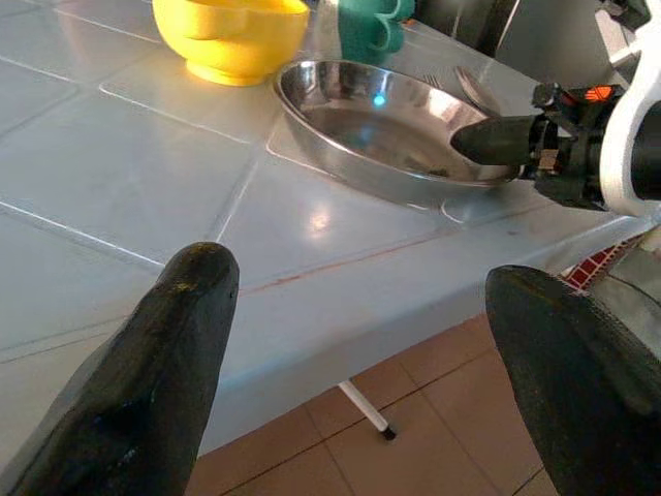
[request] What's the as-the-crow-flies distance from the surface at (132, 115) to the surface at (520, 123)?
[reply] about 221 mm
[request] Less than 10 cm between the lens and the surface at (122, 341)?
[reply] yes
